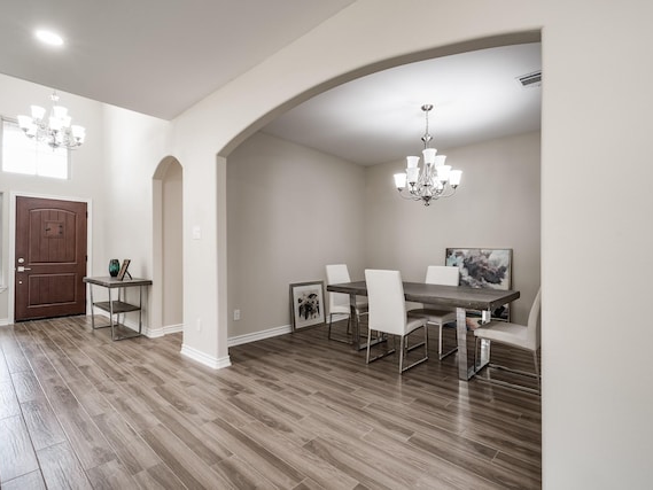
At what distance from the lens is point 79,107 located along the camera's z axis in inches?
233

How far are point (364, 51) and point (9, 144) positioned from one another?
20.5 ft

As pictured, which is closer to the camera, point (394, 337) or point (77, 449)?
point (77, 449)

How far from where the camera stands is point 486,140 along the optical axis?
15.1 feet

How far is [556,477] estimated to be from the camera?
1293 millimetres

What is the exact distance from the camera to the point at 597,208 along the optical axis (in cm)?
122

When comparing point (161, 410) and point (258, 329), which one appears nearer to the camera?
point (161, 410)

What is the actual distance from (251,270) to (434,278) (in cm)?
237

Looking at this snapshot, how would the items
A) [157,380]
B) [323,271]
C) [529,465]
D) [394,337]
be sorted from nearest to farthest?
[529,465], [157,380], [394,337], [323,271]

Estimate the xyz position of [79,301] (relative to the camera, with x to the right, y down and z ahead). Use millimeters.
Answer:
(-4354, 996, 5939)

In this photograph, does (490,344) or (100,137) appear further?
(100,137)

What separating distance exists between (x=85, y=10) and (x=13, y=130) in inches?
186

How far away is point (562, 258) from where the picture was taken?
4.27 feet

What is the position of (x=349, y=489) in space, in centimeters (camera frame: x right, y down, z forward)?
(11, 119, 159)

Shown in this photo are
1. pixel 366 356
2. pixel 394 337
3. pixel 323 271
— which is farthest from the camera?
pixel 323 271

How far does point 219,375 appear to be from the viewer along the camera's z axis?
3.08 m

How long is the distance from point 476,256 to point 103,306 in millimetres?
5327

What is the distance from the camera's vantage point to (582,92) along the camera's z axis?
4.12 feet

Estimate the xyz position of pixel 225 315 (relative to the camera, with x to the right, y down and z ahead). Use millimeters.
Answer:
(-1007, 702, 3314)

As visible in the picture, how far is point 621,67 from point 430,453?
2044 millimetres

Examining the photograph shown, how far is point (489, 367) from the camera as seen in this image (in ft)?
10.6

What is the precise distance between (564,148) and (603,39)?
41 cm

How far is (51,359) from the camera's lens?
356cm
